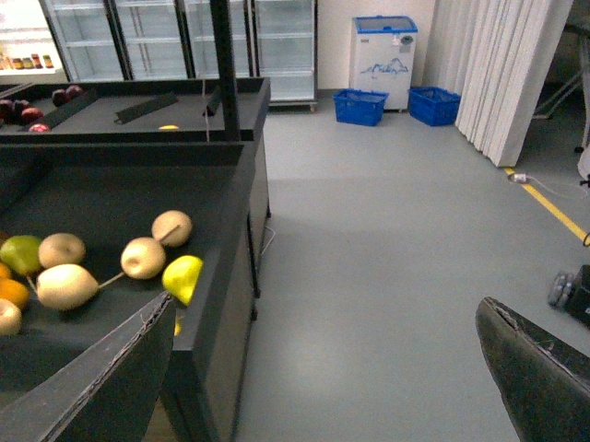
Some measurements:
Could you check which is nearer to the camera, the point at column 47, row 407 or the point at column 502, row 372? Answer in a sentence.
Between the point at column 47, row 407 and the point at column 502, row 372, the lens is nearest to the point at column 47, row 407.
Find the depth of the point at column 115, row 389. (Unit: millimetres) Answer in a sentence.
By my estimate, the point at column 115, row 389 is 72 mm from the camera.
Pick the farther one: the point at column 83, row 313 or the point at column 159, row 354. Answer in a sentence.
Between the point at column 83, row 313 and the point at column 159, row 354, the one lying at greater depth is the point at column 83, row 313.
Depth of the point at column 27, row 249 from the viewer, in millimetres? Answer in a sentence.
From the viewpoint of this photo, the point at column 27, row 249 is 756 mm away.
Report the point-to-point distance between the point at column 64, row 262 and the point at column 115, row 389. (Unit: millimetres) Answer in a sentence.
The distance from the point at column 64, row 262 to the point at column 115, row 389 is 802 mm.
i need the depth for the point at column 64, row 262
(Unit: millimetres) Answer in a sentence.
The point at column 64, row 262 sits 745 mm from the camera.
